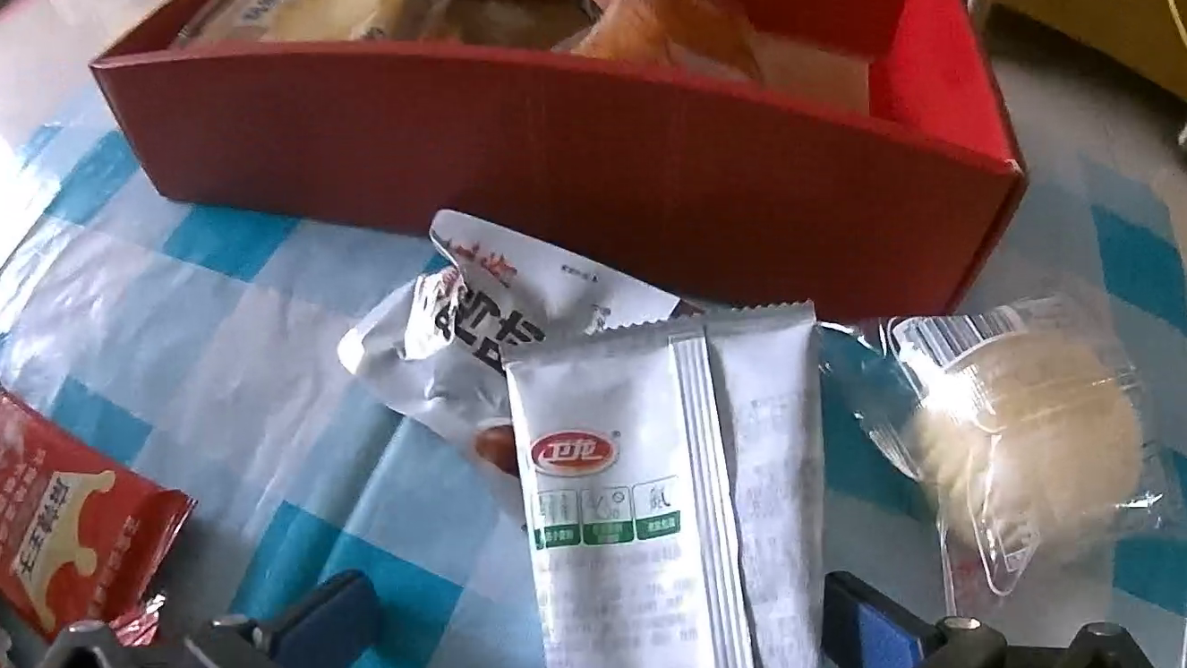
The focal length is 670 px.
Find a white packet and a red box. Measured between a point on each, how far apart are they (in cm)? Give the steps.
White packet: pixel (427, 348), depth ~ 16.7 cm
Red box: pixel (721, 191), depth ~ 15.0 cm
Offset in the image plane ~ 8.1 cm
Depth offset = 16.7 - 15.0 = 1.7 cm
Straight-line distance = sqrt(offset in the image plane**2 + depth offset**2) = sqrt(8.1**2 + 1.7**2) = 8.3 cm
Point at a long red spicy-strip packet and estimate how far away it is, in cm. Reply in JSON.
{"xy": [64, 530], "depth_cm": 14.4}
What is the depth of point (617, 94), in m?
0.134
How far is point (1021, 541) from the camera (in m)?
0.116
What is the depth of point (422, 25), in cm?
19.9
